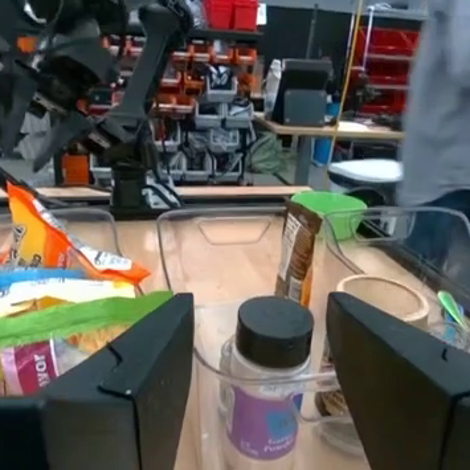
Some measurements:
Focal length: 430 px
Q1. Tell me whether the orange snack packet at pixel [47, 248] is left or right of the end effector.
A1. Left

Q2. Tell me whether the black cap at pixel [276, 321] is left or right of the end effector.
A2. Right

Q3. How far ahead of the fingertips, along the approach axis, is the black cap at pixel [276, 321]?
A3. 11.6 centimetres

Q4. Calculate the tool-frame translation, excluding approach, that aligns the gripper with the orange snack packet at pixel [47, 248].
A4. Left 13.7 centimetres and down 6.4 centimetres

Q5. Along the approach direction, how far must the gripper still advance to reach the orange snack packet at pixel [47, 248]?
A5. 19.5 centimetres

